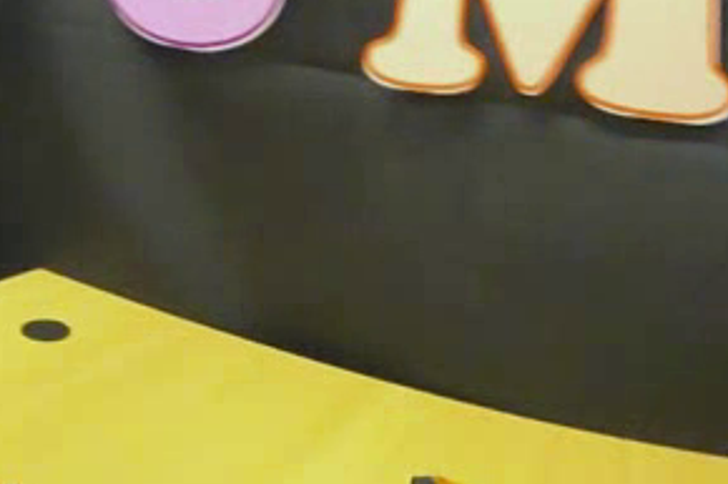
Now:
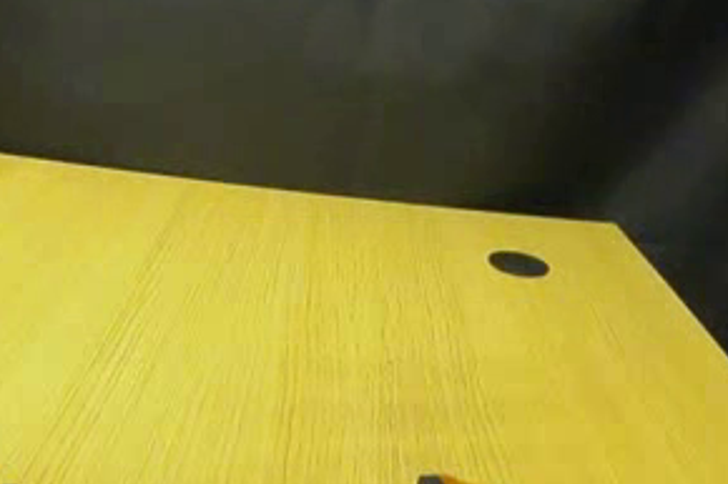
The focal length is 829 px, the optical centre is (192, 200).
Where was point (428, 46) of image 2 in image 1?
out of view
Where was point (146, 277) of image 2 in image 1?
out of view
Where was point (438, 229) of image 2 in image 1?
out of view
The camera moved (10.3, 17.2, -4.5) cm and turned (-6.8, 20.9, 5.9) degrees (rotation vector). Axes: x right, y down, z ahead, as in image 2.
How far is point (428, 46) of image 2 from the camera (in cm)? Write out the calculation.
Match in image 1: out of view, so can't triangulate
Depth by eye ≈ 81.5 cm
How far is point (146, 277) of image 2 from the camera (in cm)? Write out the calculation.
Match in image 1: out of view, so can't triangulate
Depth by eye ≈ 60.9 cm
